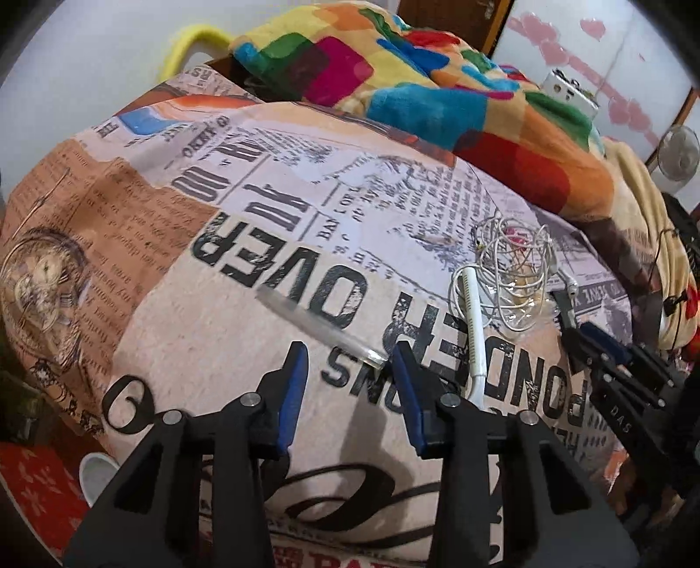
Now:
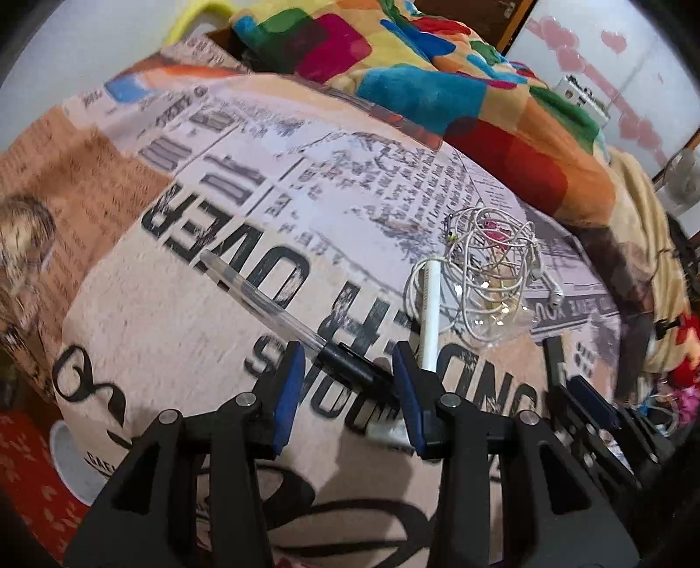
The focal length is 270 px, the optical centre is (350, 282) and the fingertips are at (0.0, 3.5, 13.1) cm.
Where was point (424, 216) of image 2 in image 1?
[454, 229]
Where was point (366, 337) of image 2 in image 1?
[424, 339]
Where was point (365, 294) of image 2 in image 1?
[417, 302]
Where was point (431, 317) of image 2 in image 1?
[475, 316]
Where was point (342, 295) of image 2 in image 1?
[399, 305]
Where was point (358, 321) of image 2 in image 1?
[415, 326]
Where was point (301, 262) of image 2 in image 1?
[358, 279]
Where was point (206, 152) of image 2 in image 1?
[244, 181]
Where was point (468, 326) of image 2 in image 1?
[504, 321]
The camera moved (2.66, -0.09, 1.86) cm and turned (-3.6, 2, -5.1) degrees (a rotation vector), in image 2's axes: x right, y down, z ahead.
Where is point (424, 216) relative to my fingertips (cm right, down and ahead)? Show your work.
In image 1: (454, 229)
Lens distortion: too large to triangulate
Depth by eye ≈ 17.8 cm
Right of the camera ≈ 5.1 cm
Down from the camera ≈ -4.5 cm
From the fingertips = (right, down, depth) - fingertips = (5.1, -4.5, 17.8) - (0.0, 3.5, 13.1) = (5.1, -8.0, 4.7) cm
Between the fingers? no
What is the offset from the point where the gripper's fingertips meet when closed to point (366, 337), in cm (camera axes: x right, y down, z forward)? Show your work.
In image 1: (424, 339)
Lens distortion: small
With the camera's turn undone = (424, 339) rotated by (3.6, -2, 5.1) degrees = (409, 327)
Disparity in x = 409 - 366 = 43 px
Pixels from centre = 409 - 350 = 59 px
Depth = (focal length * move right - pixels from centre * move ahead) / disparity = (270 * 2.66 - 59 * 1.86) / 43 = (718.2 - 109.74) / 43 = 608.46 / 43 = 14.2 cm
Right of the camera = (x - centre x) * depth / focal length = (366 - 350) * 14.2 / 270 = 0.8 cm
Down from the camera = (y - centre y) * depth / focal length = (337 - 282) * 14.2 / 270 = 2.9 cm
From the fingertips = (right, down, depth) - fingertips = (0.8, 2.9, 14.2) - (0.0, 3.5, 13.1) = (0.8, -0.6, 1.1) cm
Between the fingers? maybe
